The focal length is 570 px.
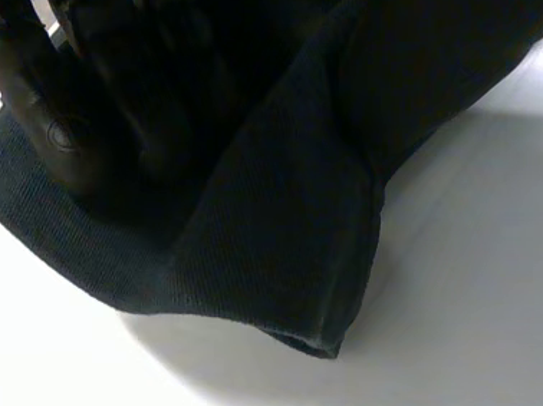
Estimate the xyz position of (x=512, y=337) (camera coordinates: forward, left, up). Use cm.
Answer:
(11.6, -4.8, -2.7)

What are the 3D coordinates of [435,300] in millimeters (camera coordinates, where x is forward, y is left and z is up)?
(128, -36, -22)

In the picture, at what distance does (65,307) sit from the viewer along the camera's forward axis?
0.195 m

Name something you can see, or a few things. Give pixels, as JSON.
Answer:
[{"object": "garment", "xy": [259, 251]}]

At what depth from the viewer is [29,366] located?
0.189 m

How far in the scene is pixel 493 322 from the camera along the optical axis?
0.120 metres

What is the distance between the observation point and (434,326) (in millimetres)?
125

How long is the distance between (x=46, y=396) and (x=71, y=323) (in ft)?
0.081

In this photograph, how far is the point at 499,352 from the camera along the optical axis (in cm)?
11.5

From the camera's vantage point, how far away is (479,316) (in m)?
0.121

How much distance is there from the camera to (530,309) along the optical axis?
11.8 cm

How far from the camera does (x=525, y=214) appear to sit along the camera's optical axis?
5.17 inches

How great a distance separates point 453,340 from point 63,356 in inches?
4.81
